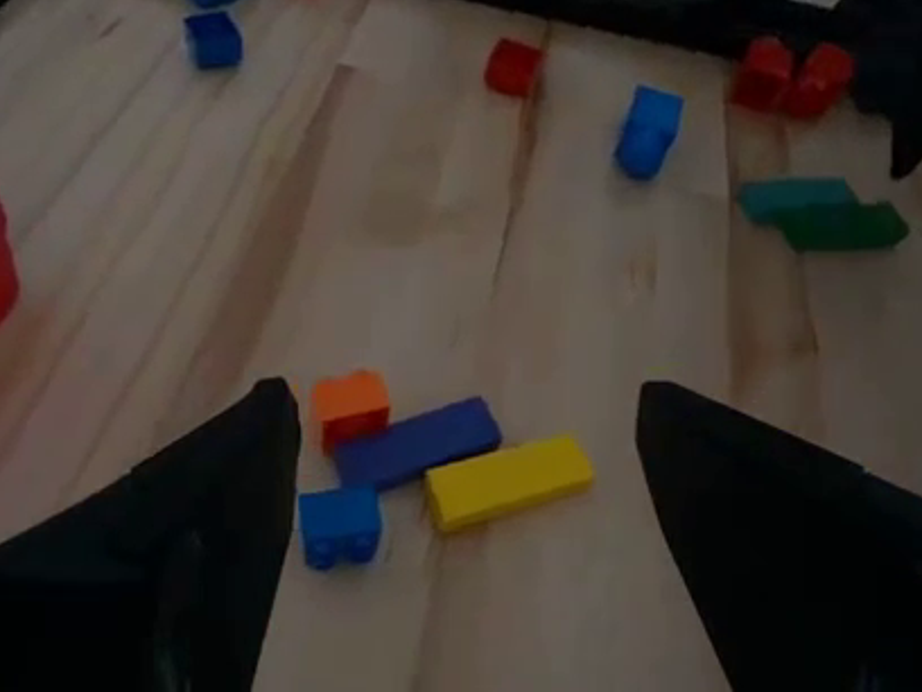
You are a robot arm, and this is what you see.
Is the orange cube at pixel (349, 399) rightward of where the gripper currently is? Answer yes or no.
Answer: No.
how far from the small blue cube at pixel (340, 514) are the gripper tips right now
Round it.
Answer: 20 centimetres.
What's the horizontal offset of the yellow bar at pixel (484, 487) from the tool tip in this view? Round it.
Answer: 2 centimetres right.
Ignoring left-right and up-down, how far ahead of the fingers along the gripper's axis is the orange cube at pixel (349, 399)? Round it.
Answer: 19 centimetres.
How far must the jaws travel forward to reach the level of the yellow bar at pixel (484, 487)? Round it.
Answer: 18 centimetres.
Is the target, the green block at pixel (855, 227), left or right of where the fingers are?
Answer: Right.
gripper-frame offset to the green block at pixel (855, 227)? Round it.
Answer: 27 centimetres right, then 6 centimetres down, then 35 centimetres forward.
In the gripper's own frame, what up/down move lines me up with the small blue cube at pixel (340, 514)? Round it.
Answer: 13 centimetres down.
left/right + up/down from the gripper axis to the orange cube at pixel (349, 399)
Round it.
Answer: 4 centimetres left, then 10 centimetres down.
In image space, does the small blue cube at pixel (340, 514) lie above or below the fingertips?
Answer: Below.
